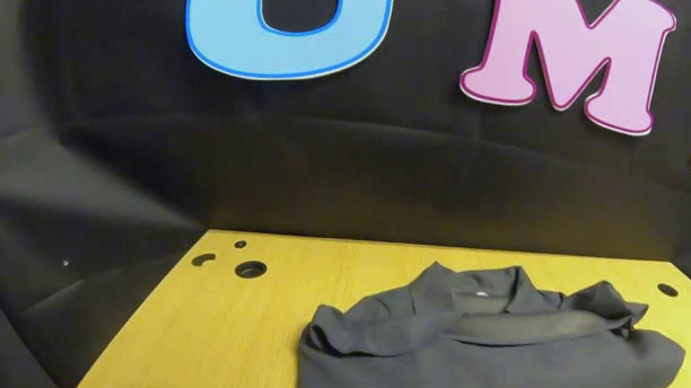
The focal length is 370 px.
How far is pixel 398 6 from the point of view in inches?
16.21

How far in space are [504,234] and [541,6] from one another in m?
0.439

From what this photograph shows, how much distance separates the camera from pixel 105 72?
0.455 m

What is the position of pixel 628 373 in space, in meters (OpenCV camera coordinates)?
(0.350, 0.234, 0.289)

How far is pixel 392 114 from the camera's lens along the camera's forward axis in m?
0.490

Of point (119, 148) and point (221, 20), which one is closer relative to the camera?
point (221, 20)

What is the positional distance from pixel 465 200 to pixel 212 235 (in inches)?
19.00

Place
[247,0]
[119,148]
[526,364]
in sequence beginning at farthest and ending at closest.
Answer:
[119,148]
[247,0]
[526,364]

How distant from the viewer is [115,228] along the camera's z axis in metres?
0.594

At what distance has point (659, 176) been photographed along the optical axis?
468mm

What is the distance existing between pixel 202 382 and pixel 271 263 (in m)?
0.283

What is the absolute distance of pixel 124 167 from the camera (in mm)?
553

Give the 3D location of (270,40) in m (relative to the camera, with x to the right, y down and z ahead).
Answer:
(-0.102, -0.236, 0.437)

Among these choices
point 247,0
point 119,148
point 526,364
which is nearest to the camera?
point 526,364

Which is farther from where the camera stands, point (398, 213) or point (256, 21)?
point (398, 213)

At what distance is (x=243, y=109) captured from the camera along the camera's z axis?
1.626 feet

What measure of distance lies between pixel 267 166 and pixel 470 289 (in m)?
0.384

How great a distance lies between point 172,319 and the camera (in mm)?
450

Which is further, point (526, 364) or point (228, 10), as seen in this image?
point (228, 10)

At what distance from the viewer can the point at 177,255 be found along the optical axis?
0.655 metres

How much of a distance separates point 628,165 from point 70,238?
3.303 ft

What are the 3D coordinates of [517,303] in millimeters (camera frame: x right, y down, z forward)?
(256, 178, 468)

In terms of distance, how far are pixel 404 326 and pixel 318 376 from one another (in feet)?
0.458
